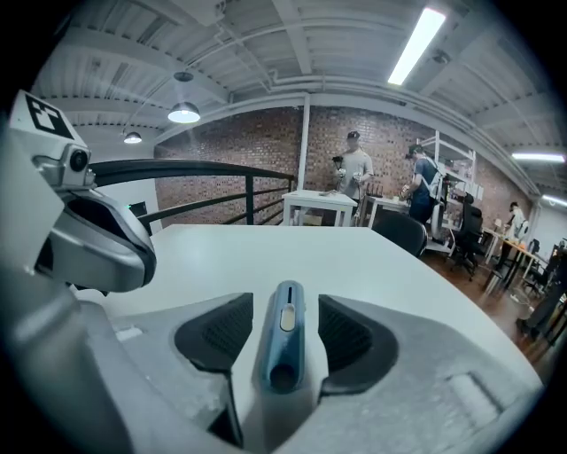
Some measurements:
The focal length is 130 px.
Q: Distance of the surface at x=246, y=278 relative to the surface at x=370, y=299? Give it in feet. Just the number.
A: 0.5
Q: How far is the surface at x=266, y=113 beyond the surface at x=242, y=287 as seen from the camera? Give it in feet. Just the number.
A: 6.7
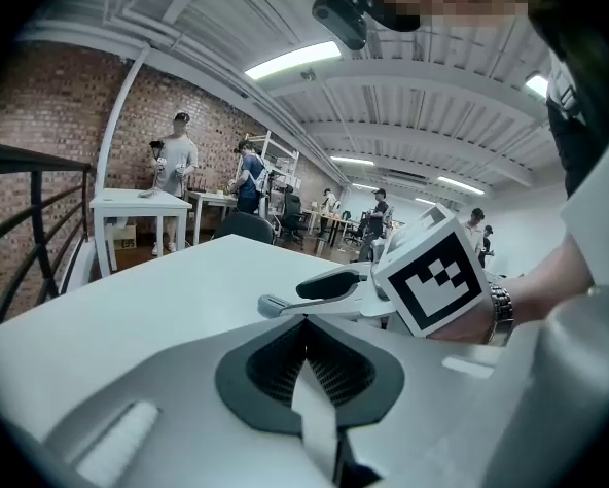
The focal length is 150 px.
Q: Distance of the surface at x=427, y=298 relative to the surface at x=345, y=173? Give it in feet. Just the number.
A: 18.0
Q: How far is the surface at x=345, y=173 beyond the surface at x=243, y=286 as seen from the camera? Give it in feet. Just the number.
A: 15.1
